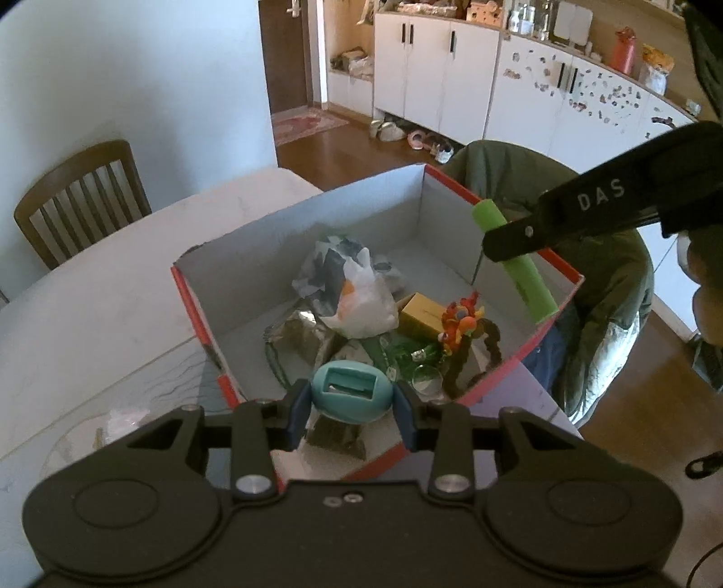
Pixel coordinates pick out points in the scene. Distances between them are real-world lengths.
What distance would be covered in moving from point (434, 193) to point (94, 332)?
40.2 cm

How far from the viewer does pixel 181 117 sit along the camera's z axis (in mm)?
815

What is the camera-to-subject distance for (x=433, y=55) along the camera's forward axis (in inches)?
55.47

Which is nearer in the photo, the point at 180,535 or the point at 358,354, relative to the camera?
the point at 180,535

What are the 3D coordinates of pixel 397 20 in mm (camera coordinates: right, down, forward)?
(234, -1644, 1412)

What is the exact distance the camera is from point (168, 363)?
0.277 meters

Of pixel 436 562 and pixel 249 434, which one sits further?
pixel 249 434

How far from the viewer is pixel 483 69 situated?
1253 mm

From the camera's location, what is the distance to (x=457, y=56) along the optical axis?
1313 millimetres

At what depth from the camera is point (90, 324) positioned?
300mm

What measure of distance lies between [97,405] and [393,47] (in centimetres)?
214.9

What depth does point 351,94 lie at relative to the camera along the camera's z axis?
2.095m

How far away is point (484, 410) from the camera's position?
251 millimetres

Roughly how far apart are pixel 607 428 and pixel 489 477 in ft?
3.231

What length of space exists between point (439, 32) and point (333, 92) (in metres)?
1.153

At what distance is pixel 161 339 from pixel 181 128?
0.873 metres

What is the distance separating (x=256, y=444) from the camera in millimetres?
72

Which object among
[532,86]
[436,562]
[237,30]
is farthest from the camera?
[532,86]

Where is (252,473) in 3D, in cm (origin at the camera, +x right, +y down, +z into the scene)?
(-2.2, 3.5, 6.1)

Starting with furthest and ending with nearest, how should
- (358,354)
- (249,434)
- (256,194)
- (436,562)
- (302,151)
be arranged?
1. (302,151)
2. (256,194)
3. (358,354)
4. (249,434)
5. (436,562)

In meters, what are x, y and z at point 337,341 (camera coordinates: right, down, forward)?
(-0.014, 0.027, 0.248)

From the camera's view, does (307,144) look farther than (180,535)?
Yes

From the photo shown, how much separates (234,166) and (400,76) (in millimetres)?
1280
